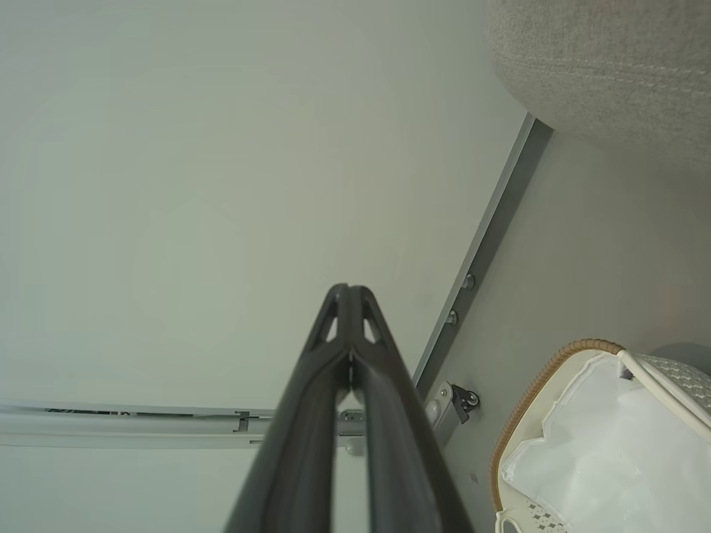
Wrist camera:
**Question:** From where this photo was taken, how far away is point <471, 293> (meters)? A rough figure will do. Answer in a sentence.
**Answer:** The distance from the camera to point <471, 293> comes out to 0.86 m.

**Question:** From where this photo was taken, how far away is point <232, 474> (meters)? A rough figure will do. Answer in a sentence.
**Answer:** The distance from the camera to point <232, 474> comes out to 0.70 m.

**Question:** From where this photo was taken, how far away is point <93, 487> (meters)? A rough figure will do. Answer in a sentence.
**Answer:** The distance from the camera to point <93, 487> comes out to 0.61 m.

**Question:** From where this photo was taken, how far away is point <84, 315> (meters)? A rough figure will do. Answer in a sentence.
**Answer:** The distance from the camera to point <84, 315> comes out to 0.65 m.

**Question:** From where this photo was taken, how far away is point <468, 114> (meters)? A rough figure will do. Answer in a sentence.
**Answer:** The distance from the camera to point <468, 114> comes out to 0.61 m.

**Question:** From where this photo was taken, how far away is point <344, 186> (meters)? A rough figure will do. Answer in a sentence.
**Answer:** The distance from the camera to point <344, 186> comes out to 0.64 m.

